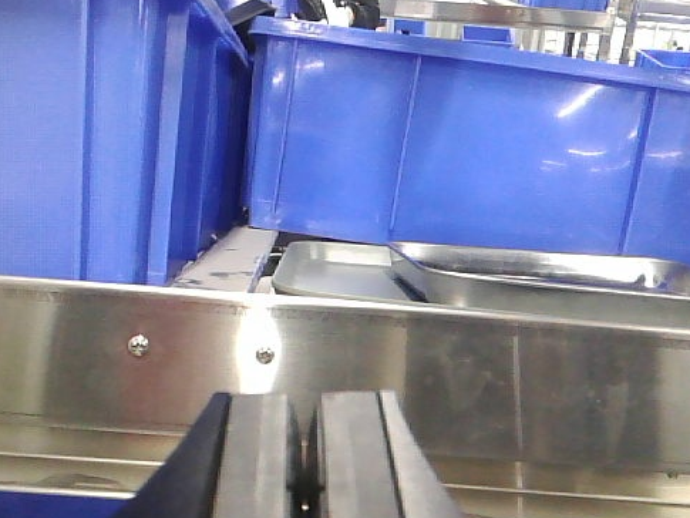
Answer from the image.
Prompt: Which of these is closer to the viewer: the point at 427,145 or the point at 524,504?
Response: The point at 524,504, by the look of it.

Prompt: Tell me the distance from the viewpoint to the point at 302,458. Give it in cm.
Response: 10.0cm.

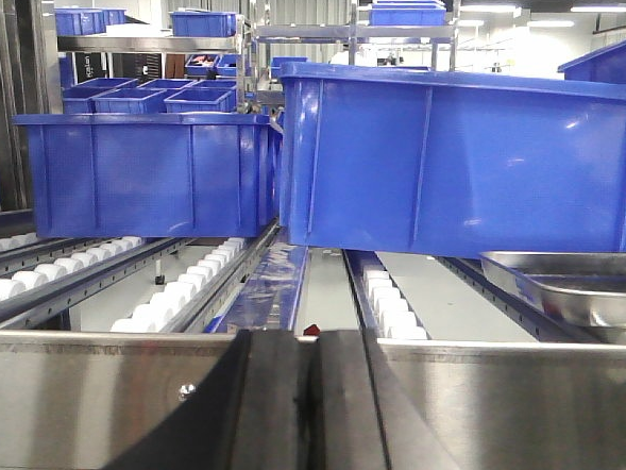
Prompt: Which of these is closer to the viewer: the point at 510,182 or the steel rail at pixel 100,393?
Response: The steel rail at pixel 100,393, by the look of it.

Prompt: Tell me the distance from the viewpoint to the blue bin at pixel 450,158. Give it in cm.
Response: 50.4cm.

